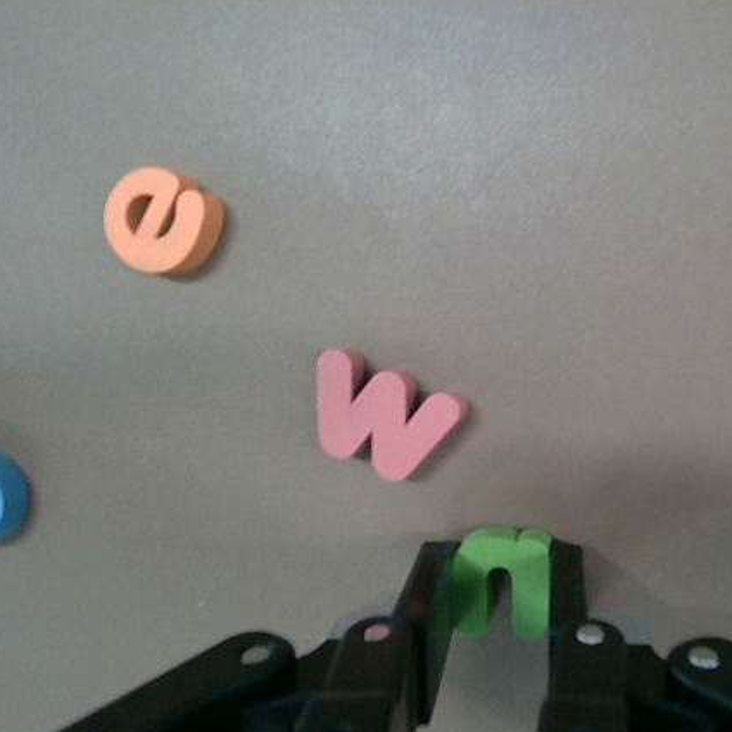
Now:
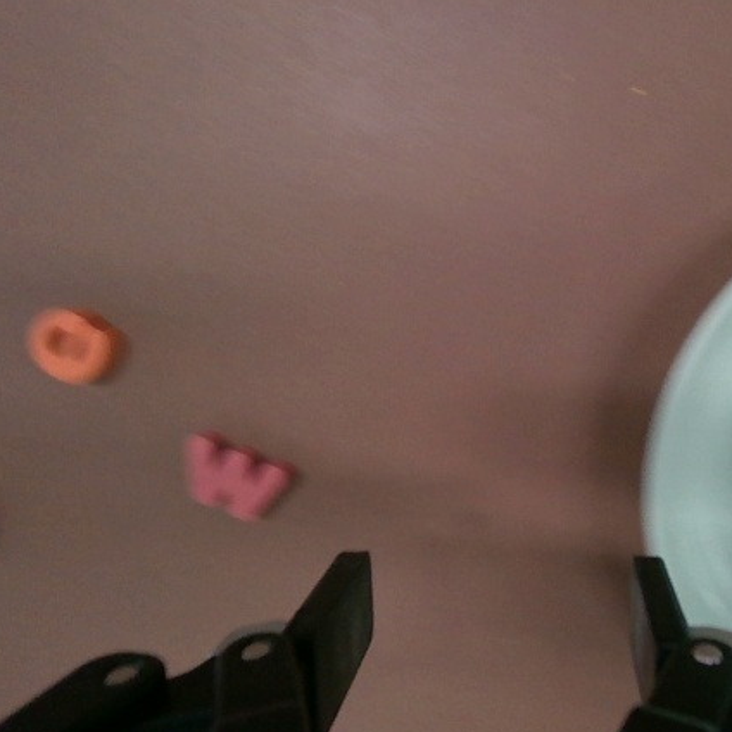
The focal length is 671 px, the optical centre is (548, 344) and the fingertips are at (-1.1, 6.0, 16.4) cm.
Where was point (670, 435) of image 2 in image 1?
out of view
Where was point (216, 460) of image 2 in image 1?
[357, 390]
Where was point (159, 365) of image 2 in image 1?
[275, 250]
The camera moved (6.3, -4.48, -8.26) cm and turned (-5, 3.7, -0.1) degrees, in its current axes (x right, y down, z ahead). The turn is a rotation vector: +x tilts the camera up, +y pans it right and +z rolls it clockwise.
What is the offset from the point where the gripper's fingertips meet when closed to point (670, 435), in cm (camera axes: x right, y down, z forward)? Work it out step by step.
In image 1: out of view, so can't triangulate
Depth ≈ 21.0 cm
Right of the camera = (x - centre x) × depth / focal length = (670 - 548) × 21.0 / 671 = 3.8 cm
Down from the camera = (y - centre y) × depth / focal length = (435 - 344) × 21.0 / 671 = 2.8 cm
Offset = (right, down, depth) - fingertips = (3.8, 2.8, 21.0) - (-1.1, 6.0, 16.4) = (4.9, -3.2, 4.6) cm
Is that point where the fingertips would close? no
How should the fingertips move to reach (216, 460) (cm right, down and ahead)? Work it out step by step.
In image 1: (357, 390)
Lens distortion: small
Corrected for the turn = (357, 390) rotated by (5, -3.7, 0.1) degrees = (310, 331)
Disparity in y = 331 - 460 = -129 px
Pixels from centre = 331 - 344 = -13 px
Depth = (focal length × move down - pixels from centre × move ahead) / disparity = (671 × (-4.48) - (-13) × (-8.26)) / (-129) = (-3006.08 - 107.38) / (-129) = -3113.46 / (-129) = 24.1 cm
Right of the camera = (x - centre x) × depth / focal length = (216 - 548) × 24.1 / 671 = -11.9 cm
Down from the camera = (y - centre y) × depth / focal length = (460 - 344) × 24.1 / 671 = 4.2 cm
Offset = (right, down, depth) - fingertips = (-11.9, 4.2, 24.1) - (-1.1, 6.0, 16.4) = (-10.8, -1.8, 7.7) cm
Is that point where the fingertips would close? no
